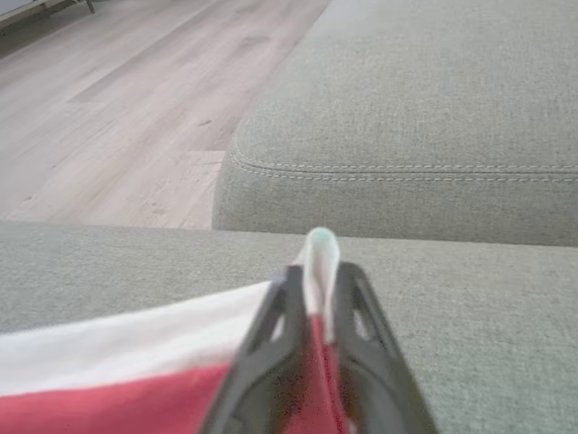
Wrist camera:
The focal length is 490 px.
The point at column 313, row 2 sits 7.0 ft from the camera.
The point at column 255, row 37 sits 6.1 ft from the camera.
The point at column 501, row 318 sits 0.5 ft from the camera.
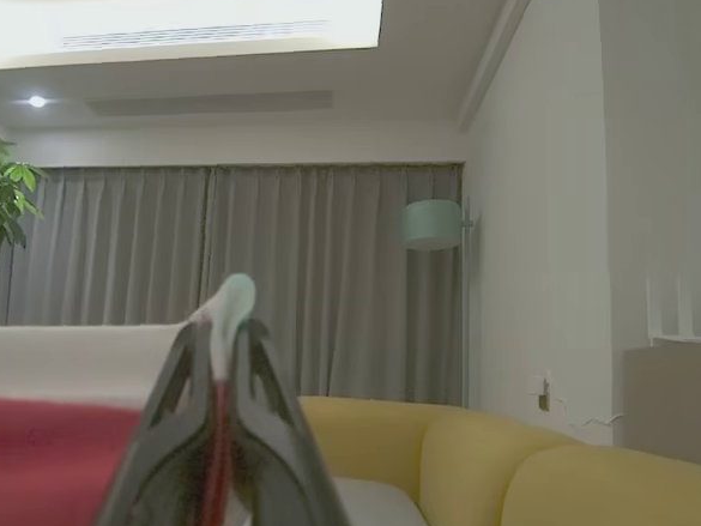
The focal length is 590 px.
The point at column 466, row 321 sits 11.4 ft from the camera.
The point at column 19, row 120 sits 11.8 ft from the camera.
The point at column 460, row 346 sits 11.6 ft from the camera.
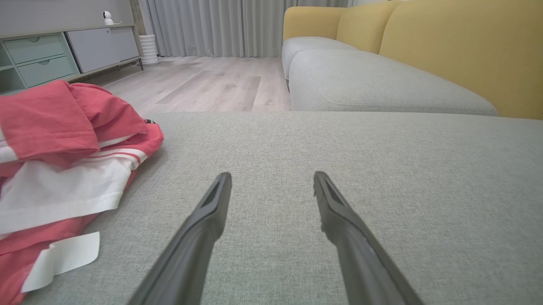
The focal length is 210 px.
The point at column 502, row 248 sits 0.5 ft from the camera.
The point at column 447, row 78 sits 2.7 ft from the camera.
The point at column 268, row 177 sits 0.7 ft from the camera.
